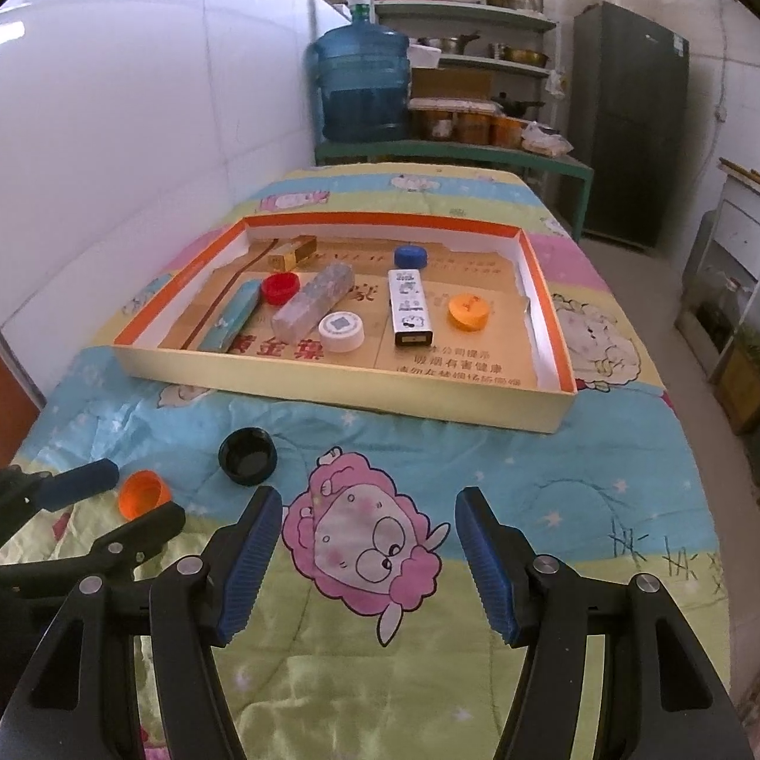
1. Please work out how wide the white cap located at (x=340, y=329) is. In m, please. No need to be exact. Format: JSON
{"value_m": 0.03}
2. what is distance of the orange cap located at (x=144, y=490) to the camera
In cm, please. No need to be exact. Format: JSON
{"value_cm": 16}
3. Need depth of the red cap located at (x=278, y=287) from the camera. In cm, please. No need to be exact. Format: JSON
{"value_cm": 28}
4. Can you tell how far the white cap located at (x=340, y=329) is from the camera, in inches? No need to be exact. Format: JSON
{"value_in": 9}
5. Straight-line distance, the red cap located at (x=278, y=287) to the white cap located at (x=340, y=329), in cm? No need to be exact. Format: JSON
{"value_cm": 9}
